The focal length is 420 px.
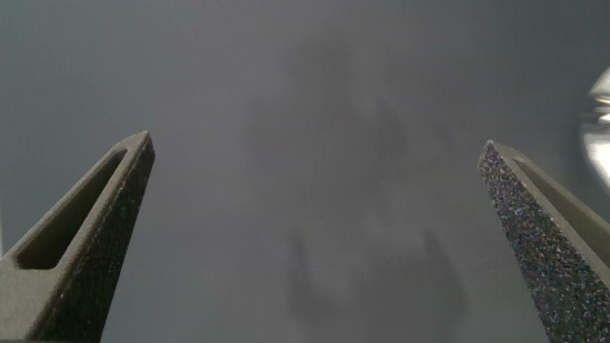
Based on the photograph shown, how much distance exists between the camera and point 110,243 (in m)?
0.09

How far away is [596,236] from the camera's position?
93 millimetres

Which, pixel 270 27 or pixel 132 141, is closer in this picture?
pixel 132 141

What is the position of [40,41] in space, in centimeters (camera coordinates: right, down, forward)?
(-28.5, -14.0, 43.0)

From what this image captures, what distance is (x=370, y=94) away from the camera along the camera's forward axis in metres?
0.36

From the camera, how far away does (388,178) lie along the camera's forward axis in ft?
1.14

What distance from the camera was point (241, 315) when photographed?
348 millimetres

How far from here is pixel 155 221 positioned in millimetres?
374

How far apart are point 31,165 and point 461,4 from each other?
0.43 m

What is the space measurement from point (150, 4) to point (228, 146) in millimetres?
177

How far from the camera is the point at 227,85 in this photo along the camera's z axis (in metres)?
0.38

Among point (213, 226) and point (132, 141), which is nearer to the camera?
point (132, 141)

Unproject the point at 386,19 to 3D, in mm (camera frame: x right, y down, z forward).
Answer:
(71, -133, 368)

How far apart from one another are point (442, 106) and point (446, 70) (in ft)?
0.10

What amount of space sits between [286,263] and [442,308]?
125 millimetres

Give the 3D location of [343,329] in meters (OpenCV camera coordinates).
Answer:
(0.030, 0.124, 0.333)

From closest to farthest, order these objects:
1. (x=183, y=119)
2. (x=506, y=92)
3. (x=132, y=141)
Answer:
1. (x=132, y=141)
2. (x=506, y=92)
3. (x=183, y=119)

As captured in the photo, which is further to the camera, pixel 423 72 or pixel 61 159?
pixel 61 159

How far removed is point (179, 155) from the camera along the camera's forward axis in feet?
1.25

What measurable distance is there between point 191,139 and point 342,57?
0.16m

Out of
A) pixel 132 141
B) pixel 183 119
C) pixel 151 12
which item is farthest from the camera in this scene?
pixel 151 12

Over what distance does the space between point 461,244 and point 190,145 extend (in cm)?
24.5

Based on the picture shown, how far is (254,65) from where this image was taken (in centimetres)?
38.3
